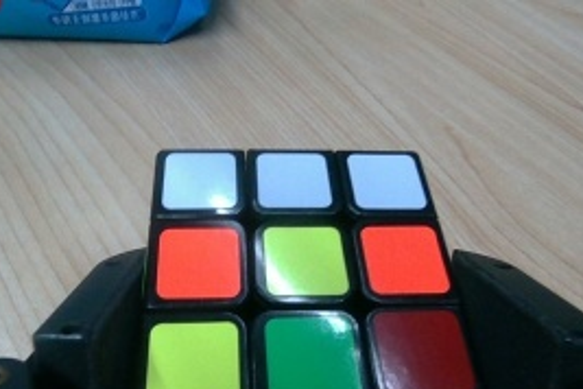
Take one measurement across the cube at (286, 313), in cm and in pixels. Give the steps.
Real size ≈ 4.8 cm
Opposite edges: (147, 313), (459, 313)
Size in the image = 459 - 147 = 312 px
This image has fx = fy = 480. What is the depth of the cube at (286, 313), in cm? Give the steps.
Distance from the camera = focal length × real size / size in the image = 480 × 4.8 / 312 = 7.4 cm
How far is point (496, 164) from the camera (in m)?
0.18
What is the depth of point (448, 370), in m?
0.07
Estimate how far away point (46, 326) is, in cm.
6.4
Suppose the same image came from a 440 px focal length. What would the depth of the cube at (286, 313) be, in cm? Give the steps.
Distance from the camera = focal length × real size / size in the image = 440 × 4.8 / 312 = 6.8 cm
